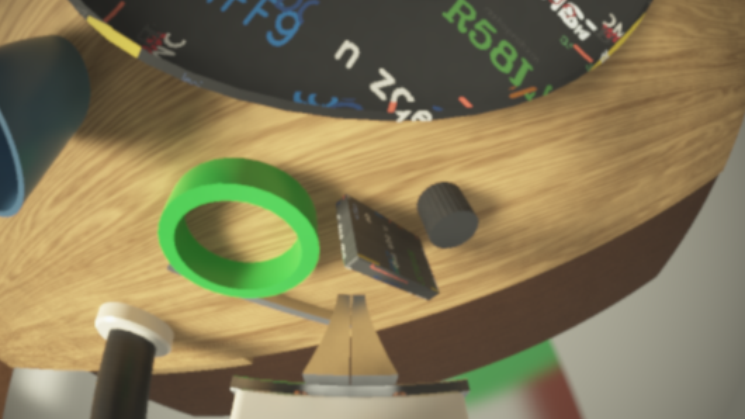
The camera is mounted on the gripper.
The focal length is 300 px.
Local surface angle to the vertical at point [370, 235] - 0°
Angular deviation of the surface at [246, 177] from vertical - 0°
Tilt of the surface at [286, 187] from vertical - 0°
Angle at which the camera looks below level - 47°
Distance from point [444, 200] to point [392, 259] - 1.8 inches
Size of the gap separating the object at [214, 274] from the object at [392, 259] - 0.5 inches
